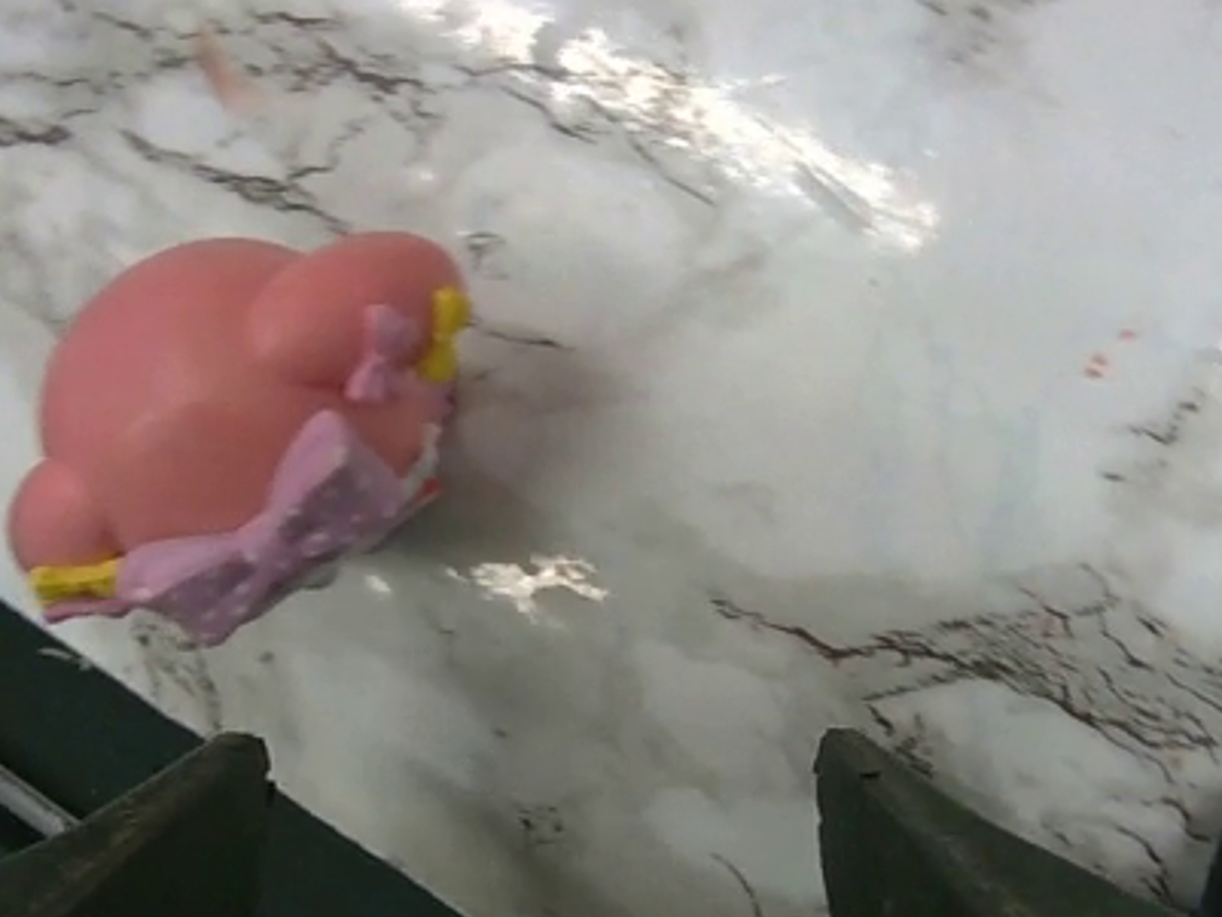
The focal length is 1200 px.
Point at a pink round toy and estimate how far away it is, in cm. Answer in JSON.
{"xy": [245, 415], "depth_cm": 11.9}
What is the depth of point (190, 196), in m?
0.177
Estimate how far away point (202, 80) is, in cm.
17.4
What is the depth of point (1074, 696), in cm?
15.0
